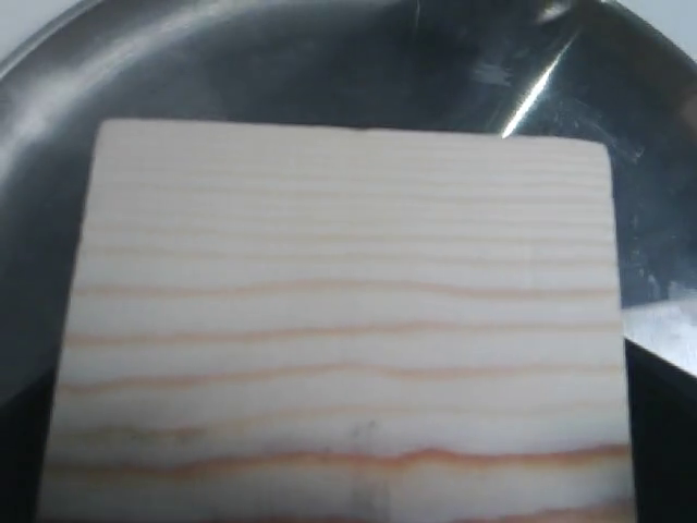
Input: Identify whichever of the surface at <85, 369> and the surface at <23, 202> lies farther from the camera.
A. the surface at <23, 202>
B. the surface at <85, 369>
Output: A.
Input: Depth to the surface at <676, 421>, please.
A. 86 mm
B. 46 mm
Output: A.
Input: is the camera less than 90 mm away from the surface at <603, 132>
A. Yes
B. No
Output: B.
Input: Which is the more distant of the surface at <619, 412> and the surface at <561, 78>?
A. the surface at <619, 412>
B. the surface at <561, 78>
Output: B.
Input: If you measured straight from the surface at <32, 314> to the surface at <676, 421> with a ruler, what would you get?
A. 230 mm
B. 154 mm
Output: B.
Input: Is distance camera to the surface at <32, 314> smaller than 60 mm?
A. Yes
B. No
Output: B.
